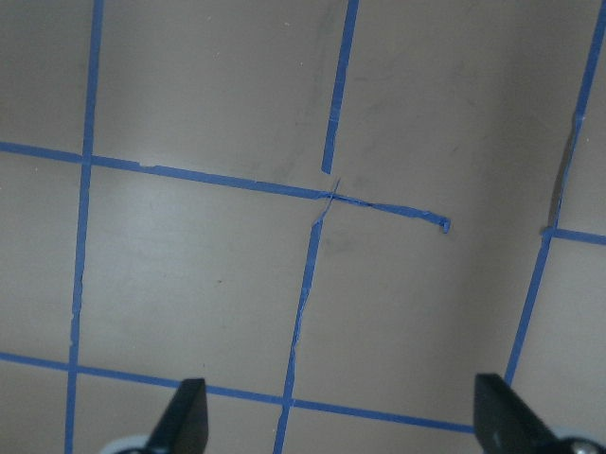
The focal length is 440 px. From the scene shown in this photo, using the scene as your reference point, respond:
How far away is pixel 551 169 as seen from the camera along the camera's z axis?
441 mm

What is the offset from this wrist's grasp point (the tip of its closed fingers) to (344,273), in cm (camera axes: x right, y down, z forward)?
(3.0, -1.0, 30.6)

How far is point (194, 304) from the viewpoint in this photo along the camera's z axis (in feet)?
1.566

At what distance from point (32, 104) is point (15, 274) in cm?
18.3

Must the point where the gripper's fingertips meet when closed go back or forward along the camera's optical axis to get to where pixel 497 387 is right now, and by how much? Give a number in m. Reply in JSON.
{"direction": "back", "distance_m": 0.028}

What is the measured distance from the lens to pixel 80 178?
1.491 ft

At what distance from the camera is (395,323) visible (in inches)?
18.74

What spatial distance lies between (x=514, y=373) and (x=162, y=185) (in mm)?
431

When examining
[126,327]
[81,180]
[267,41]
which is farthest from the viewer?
[126,327]

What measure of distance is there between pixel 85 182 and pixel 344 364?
1.106 feet

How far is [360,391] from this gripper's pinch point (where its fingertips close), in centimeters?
35.7

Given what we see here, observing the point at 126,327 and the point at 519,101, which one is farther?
the point at 126,327

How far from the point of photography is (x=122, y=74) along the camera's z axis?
43.4 cm

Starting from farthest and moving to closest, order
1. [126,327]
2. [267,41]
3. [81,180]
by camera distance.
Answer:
[126,327]
[81,180]
[267,41]

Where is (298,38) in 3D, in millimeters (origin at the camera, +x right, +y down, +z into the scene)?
(-5, -184, 424)

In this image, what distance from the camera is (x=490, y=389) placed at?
13.4 cm

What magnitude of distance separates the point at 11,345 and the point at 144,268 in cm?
18.2

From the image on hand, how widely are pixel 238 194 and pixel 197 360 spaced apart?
19.3 cm

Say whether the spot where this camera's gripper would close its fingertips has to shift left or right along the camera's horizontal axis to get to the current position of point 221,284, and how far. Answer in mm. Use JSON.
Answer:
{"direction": "left", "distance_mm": 101}

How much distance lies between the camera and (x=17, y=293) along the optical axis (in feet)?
1.573

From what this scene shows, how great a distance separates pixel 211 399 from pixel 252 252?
180 millimetres

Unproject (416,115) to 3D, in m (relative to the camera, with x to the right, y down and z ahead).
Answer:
(0.111, -0.112, 0.435)

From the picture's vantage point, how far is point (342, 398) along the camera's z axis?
49.4 cm

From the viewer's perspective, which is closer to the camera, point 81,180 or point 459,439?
point 81,180

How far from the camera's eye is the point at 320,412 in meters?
0.498

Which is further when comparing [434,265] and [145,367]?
[145,367]

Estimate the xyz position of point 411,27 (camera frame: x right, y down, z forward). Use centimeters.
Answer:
(10.3, -19.2, 42.0)
